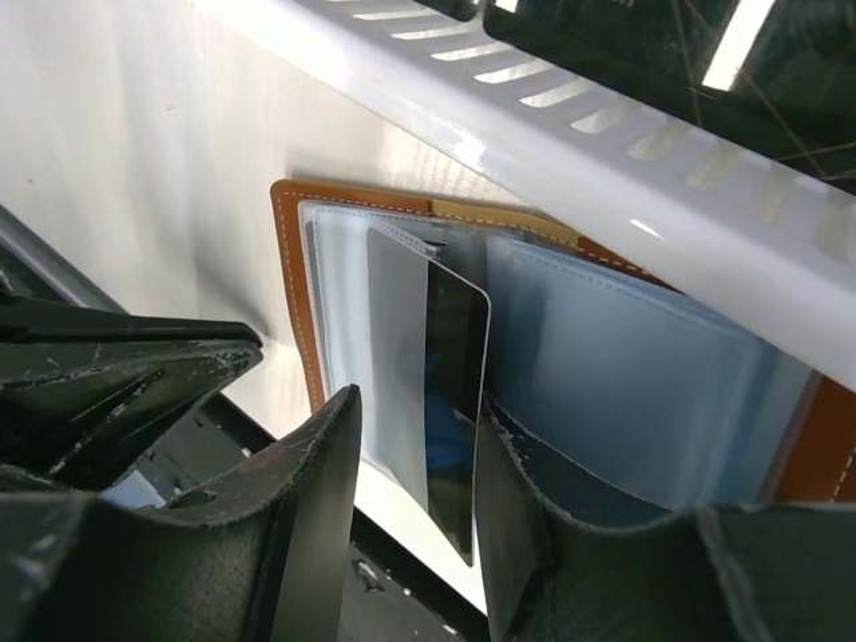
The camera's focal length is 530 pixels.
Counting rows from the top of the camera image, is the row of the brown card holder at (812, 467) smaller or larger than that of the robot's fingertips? larger
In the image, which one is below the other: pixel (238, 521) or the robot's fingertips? pixel (238, 521)
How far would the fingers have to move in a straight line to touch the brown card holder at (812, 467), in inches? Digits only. 3.6
